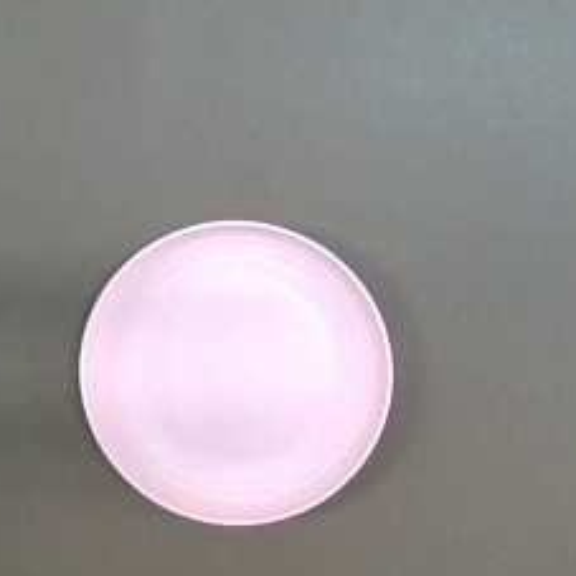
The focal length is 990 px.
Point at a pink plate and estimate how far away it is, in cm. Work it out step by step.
Position in the image: (234, 369)
Edges: (81, 383), (392, 362)
Size in the image = sqrt((392 - 81)**2 + (383 - 362)**2) = 312 px
Physical size ~ 19.7 cm
Depth = focal length * physical size / size in the image = 990 * 19.7 / 312 = 62.5 cm
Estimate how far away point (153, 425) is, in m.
0.64
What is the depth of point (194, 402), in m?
0.64
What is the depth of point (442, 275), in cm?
64.3
